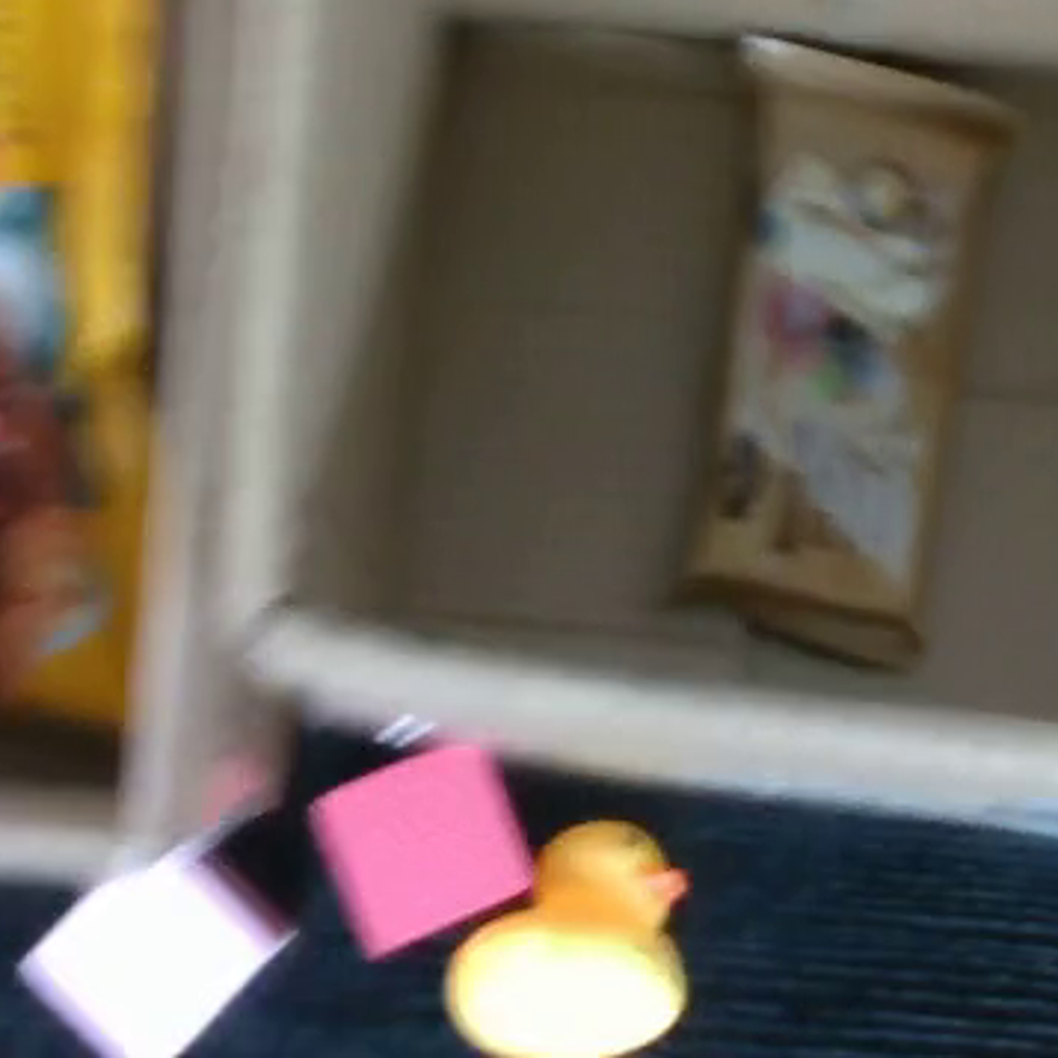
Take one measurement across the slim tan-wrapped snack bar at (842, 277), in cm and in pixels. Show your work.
Actual size ≈ 14.8 cm
Endpoints: (777, 633), (881, 71)
Apparent size = √((881 - 777)² + (633 - 71)²) = 572 px
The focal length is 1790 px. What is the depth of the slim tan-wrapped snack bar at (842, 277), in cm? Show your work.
Depth = focal length × actual size / apparent size = 1790 × 14.8 / 572 = 46.3 cm
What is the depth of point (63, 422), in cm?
38.3
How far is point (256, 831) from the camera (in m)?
0.422
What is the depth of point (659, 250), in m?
0.461
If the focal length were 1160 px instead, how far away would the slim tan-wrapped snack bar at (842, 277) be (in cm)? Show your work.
Depth = focal length × actual size / apparent size = 1160 × 14.8 / 572 = 30.0 cm
